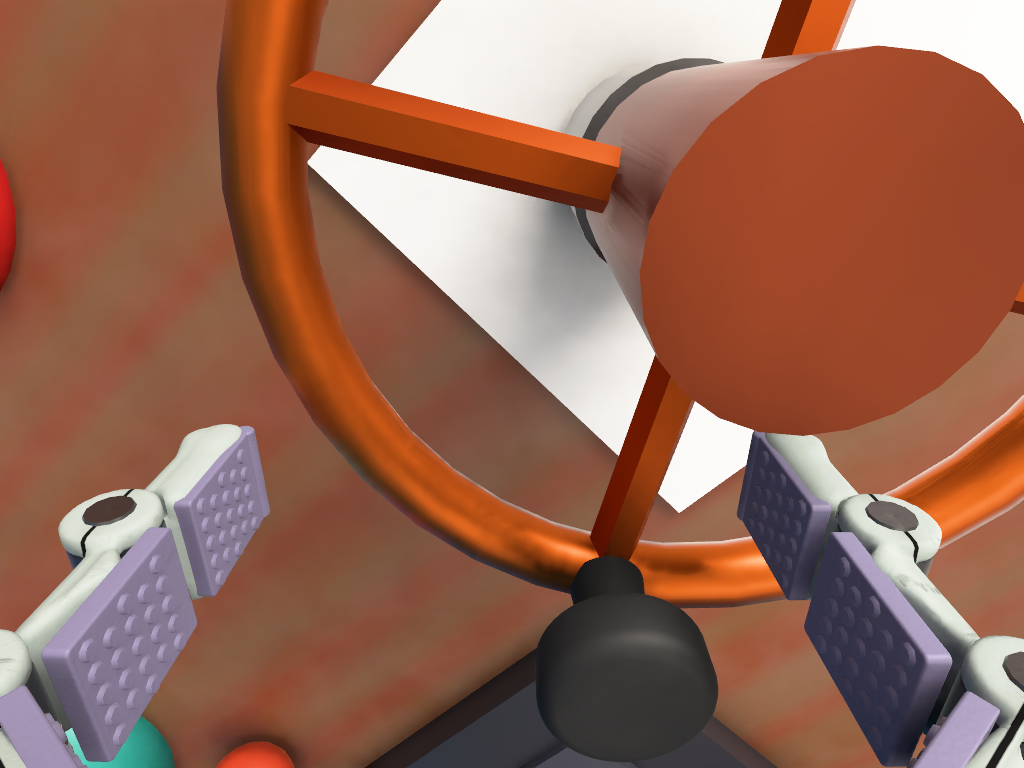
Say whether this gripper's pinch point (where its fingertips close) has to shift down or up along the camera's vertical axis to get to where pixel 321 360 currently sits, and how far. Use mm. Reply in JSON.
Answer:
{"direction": "up", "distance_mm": 24}

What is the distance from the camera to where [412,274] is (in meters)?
0.227

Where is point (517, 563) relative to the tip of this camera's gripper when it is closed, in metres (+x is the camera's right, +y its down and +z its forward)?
(0.003, 0.023, 0.008)

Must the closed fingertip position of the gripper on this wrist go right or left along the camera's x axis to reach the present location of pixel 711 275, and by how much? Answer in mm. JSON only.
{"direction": "right", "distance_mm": 29}

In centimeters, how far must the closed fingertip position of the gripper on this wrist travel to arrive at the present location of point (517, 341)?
10.2

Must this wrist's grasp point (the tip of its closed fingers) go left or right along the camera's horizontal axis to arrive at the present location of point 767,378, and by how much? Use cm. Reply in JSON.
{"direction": "right", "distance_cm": 3.9}

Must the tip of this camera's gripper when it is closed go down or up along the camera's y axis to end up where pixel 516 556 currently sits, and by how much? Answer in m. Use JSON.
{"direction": "down", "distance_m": 0.021}

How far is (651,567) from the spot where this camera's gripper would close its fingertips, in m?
0.045

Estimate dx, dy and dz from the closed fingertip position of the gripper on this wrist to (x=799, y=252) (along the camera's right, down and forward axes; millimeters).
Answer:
(40, -36, -56)

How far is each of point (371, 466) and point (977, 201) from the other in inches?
4.46

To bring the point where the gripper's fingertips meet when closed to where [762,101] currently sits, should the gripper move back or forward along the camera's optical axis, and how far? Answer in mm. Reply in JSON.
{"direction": "back", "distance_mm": 64}

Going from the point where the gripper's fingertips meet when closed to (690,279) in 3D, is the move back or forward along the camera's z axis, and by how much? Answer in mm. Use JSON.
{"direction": "back", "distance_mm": 55}

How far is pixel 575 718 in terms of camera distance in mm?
122

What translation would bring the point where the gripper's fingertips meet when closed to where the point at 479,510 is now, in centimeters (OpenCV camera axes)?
(-0.6, 1.0, 0.5)

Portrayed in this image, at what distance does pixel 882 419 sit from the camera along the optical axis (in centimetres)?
25.2

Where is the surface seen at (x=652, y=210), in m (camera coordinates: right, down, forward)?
(0.018, -0.023, 0.081)

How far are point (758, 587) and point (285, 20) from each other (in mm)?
152

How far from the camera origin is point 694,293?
0.085 meters

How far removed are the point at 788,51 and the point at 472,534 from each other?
11.3cm

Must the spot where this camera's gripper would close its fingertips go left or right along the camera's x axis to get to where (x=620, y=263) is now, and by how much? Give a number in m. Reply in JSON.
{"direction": "right", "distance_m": 0.020}
